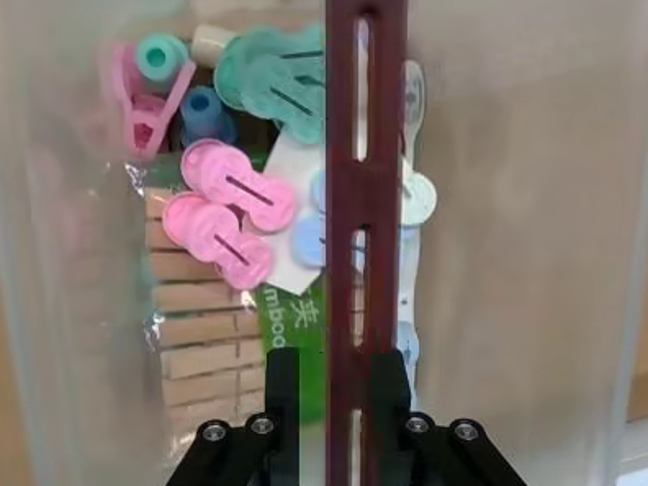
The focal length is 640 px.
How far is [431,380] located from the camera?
0.380 metres

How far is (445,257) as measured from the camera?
14.41 inches

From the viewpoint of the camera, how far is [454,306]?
14.65 inches

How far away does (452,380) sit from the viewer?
38.0 centimetres

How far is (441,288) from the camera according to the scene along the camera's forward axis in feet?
1.214

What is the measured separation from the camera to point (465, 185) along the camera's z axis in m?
0.355
